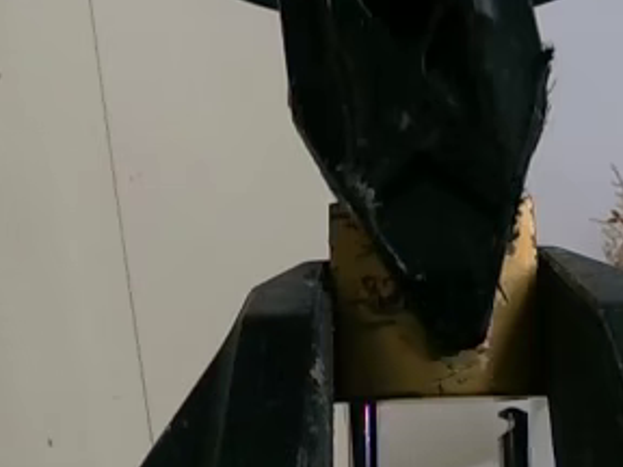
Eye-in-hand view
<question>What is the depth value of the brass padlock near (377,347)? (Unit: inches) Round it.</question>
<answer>3 inches</answer>
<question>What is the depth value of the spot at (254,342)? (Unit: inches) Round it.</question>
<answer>3 inches</answer>
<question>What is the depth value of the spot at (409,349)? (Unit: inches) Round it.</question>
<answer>3 inches</answer>
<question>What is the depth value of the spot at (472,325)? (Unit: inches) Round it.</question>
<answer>3 inches</answer>
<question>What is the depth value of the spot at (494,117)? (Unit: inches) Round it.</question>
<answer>3 inches</answer>
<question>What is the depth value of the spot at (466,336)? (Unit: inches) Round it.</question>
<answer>3 inches</answer>
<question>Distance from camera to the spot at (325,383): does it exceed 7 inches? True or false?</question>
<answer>false</answer>
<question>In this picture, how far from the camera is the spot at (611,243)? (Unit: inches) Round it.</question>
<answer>25 inches</answer>
